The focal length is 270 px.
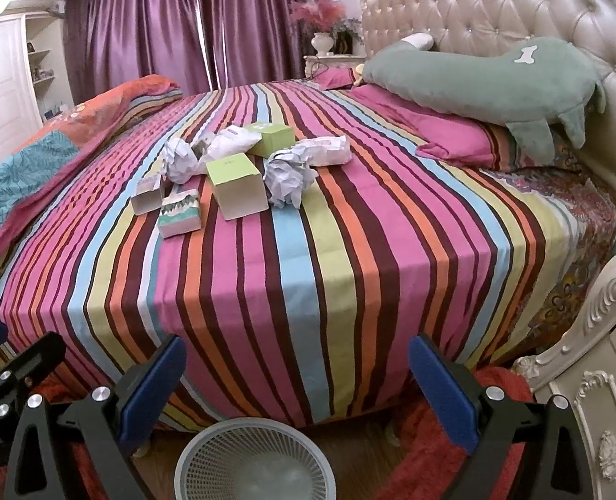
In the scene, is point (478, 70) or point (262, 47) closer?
point (478, 70)

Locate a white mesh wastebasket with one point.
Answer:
[256,478]

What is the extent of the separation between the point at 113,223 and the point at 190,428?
14.89 inches

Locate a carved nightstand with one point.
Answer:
(605, 412)

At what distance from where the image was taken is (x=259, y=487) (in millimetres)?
408

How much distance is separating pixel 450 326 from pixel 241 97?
115.3 cm

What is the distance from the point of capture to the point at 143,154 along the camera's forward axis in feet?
1.82

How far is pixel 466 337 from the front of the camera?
33.0 cm

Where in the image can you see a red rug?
(427,447)

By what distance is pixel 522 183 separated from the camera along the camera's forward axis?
0.38 metres

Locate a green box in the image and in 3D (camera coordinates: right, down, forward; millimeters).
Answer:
[238,186], at (-78, -72, 295)

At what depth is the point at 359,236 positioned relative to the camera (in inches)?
11.29

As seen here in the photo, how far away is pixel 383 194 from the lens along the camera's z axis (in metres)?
0.34

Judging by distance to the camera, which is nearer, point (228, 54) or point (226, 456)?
point (226, 456)

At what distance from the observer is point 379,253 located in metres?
0.27

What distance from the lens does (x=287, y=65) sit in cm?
219.2

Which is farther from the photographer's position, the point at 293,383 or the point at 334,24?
the point at 334,24

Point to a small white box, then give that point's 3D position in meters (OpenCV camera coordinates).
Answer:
[146,196], at (-0.228, -0.078, 0.335)

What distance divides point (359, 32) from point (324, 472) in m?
2.28

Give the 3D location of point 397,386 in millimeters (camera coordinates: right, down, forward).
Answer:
(137, 207, 363)

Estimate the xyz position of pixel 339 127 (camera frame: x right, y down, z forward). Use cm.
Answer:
(7.3, -28.1, 58.1)

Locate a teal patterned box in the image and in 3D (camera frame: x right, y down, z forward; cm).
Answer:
(180,215), at (-14.8, -4.1, 29.1)

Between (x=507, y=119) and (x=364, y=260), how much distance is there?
0.38 meters
